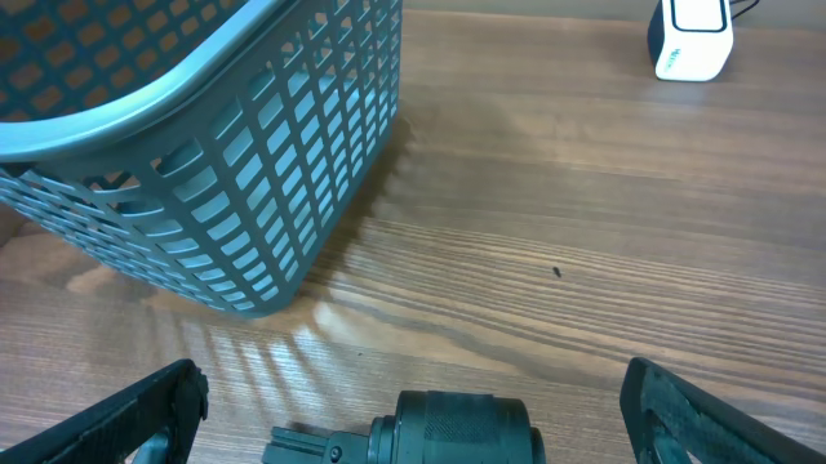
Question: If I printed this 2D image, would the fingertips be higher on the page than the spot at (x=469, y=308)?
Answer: no

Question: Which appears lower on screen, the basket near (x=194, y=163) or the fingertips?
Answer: the fingertips

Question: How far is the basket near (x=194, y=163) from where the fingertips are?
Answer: ~18.6 centimeters

